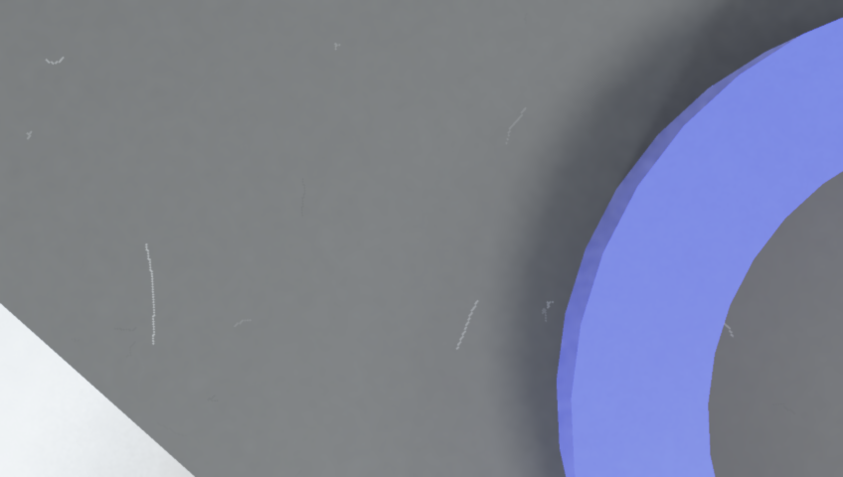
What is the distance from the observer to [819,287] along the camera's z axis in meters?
0.25

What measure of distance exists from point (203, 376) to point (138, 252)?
0.065 ft

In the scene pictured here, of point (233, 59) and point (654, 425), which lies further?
point (233, 59)

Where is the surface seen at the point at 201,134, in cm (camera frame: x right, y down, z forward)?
(-3.1, -1.5, 24.6)

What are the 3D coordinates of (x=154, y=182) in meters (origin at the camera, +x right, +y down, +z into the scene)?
(-0.038, -0.008, 0.246)

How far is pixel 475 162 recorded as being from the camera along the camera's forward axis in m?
0.25

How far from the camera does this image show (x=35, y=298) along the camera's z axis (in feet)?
0.81

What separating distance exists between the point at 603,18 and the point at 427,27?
2.5 cm

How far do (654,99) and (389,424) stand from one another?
60 millimetres

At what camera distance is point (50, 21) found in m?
0.24

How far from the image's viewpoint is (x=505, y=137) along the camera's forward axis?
0.25 meters

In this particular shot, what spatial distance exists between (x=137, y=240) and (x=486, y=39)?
58 mm

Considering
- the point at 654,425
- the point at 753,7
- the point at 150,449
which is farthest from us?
the point at 150,449

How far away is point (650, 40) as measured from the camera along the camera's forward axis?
24.5 cm

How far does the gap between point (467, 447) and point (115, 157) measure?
0.214 feet

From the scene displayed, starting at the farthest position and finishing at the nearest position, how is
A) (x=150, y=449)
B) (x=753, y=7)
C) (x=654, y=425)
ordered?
(x=150, y=449) > (x=753, y=7) > (x=654, y=425)

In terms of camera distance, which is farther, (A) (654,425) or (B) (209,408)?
(B) (209,408)

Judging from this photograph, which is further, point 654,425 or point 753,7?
point 753,7

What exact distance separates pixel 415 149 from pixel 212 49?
0.03 metres

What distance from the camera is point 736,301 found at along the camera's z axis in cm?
24.6

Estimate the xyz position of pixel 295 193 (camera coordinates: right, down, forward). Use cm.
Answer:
(-1.8, -0.6, 24.6)

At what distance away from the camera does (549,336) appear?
246 millimetres

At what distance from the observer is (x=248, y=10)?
0.805 feet
